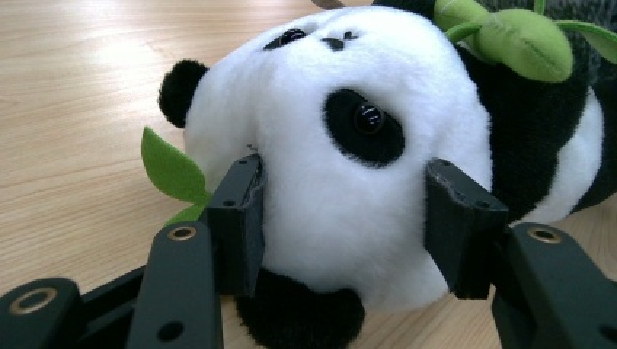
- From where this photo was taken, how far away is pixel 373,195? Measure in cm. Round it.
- approximately 8 centimeters
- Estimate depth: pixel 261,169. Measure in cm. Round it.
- approximately 9 centimeters
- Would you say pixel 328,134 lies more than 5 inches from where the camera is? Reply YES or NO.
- NO
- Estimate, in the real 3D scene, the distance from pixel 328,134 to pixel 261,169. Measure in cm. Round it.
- approximately 2 centimeters
